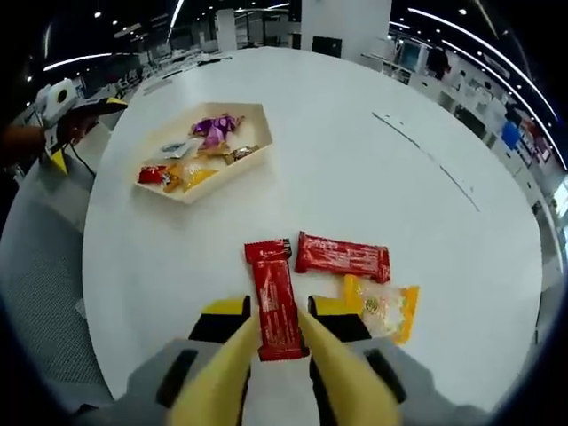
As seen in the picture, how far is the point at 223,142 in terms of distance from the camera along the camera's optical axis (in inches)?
8.43

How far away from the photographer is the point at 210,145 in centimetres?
21.2

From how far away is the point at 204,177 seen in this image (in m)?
0.172

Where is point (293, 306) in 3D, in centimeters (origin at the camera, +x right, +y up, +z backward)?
(0.9, -6.5, -12.1)

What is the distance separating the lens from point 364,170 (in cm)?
21.6

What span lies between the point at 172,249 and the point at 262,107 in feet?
0.740

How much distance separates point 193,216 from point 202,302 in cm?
8.9

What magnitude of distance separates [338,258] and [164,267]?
157 millimetres

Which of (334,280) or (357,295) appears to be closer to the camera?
(357,295)

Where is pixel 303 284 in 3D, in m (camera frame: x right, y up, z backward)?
(0.018, -0.056, -0.143)

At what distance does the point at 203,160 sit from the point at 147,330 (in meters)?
0.186

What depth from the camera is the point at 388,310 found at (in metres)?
0.110

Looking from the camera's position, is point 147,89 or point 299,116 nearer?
point 299,116

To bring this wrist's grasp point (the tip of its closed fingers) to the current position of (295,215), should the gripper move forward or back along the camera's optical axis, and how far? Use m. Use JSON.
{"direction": "forward", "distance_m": 0.052}

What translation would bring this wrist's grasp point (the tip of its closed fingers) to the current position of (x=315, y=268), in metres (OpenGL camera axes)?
(0.015, 0.014, -0.012)

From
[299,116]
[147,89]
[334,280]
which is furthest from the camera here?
[147,89]

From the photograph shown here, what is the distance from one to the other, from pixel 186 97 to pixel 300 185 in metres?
0.456

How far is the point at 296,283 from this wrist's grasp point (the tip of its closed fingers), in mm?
16

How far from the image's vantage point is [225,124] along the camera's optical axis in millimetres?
235

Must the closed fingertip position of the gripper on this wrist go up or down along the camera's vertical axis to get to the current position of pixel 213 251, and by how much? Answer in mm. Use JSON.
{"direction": "up", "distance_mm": 22}

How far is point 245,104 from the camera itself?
0.256 m

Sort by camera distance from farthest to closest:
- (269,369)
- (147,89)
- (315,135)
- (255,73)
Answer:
(147,89) → (255,73) → (315,135) → (269,369)

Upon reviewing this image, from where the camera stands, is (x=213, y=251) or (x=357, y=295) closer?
(x=357, y=295)

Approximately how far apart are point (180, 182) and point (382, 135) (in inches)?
12.67

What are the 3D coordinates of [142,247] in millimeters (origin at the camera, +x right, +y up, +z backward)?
(-149, -34, -158)

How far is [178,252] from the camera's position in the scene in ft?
0.515

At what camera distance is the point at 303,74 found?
1.560 ft
